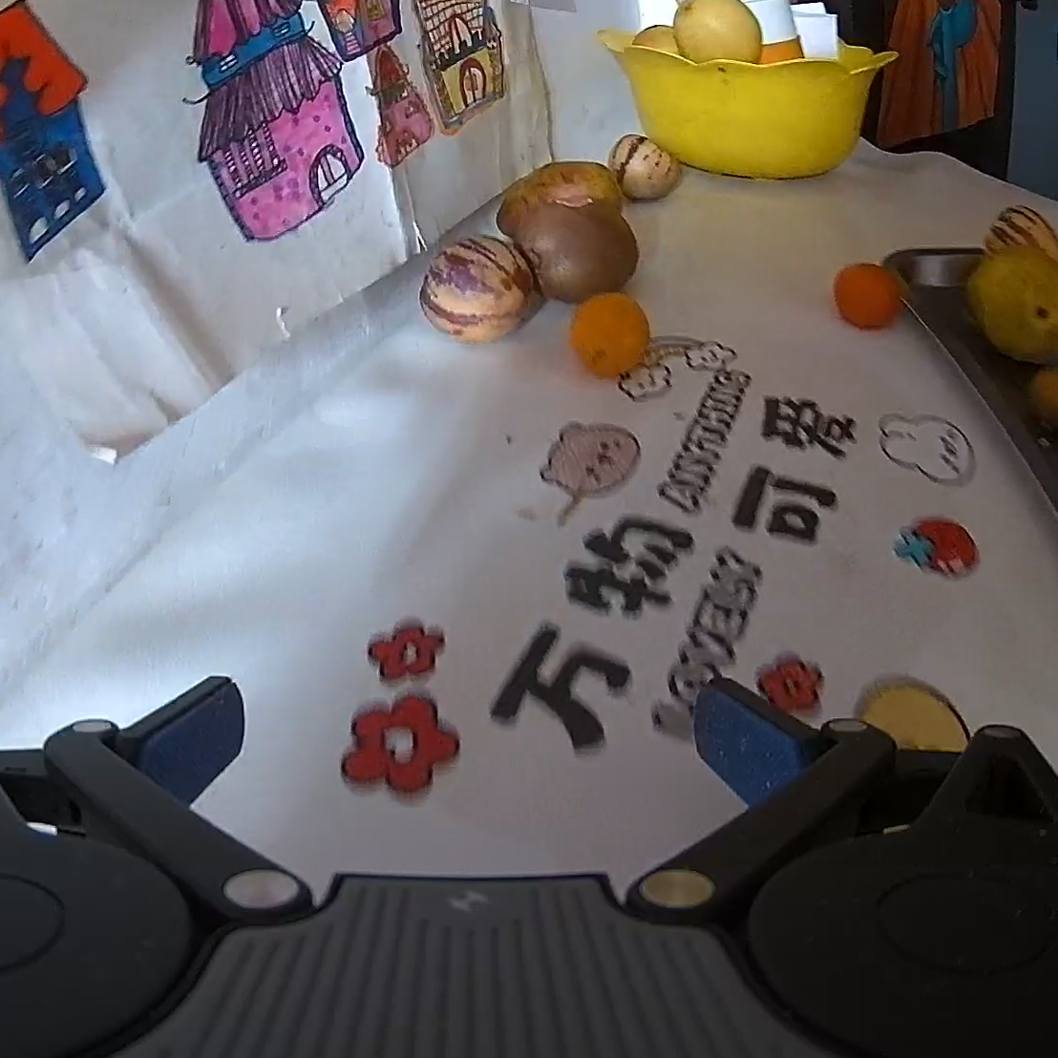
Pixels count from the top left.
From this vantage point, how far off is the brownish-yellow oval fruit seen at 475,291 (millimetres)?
295 mm.

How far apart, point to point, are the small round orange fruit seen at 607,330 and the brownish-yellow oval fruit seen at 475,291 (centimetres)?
6.1 cm.

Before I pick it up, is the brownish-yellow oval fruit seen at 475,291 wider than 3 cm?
Yep.

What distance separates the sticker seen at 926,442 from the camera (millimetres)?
232 mm.

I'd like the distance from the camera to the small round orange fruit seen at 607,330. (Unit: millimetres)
274 mm.

